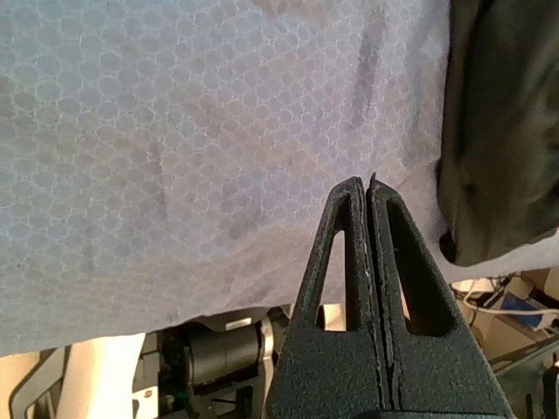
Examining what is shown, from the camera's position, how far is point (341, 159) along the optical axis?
0.241 m

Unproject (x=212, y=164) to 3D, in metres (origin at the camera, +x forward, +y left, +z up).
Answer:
(0.206, 0.029, 0.020)

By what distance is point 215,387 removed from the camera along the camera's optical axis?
2.429 feet

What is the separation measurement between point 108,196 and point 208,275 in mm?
75

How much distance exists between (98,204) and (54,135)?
32mm

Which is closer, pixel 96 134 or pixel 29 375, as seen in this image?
pixel 96 134

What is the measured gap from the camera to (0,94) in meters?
0.160

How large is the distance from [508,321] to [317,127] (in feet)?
4.796

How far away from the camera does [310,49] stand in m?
0.210

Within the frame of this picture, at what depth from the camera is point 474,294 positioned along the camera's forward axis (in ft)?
4.489

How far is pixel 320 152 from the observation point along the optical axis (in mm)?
233

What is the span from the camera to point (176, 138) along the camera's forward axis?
193mm

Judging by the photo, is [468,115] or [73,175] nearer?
[73,175]

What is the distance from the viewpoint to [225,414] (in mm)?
755

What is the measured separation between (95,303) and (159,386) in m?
0.540

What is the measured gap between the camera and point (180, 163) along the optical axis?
0.651 feet

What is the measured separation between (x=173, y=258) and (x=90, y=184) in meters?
0.051

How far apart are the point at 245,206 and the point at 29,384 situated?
50.1 centimetres

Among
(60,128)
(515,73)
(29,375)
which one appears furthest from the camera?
(29,375)

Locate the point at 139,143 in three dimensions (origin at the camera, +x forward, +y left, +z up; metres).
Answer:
(0.187, 0.055, 0.026)

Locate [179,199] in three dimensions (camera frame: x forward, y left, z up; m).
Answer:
(0.205, 0.044, 0.004)

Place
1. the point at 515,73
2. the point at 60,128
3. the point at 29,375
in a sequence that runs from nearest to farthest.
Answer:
the point at 60,128 → the point at 515,73 → the point at 29,375

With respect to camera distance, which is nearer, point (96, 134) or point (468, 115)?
point (96, 134)
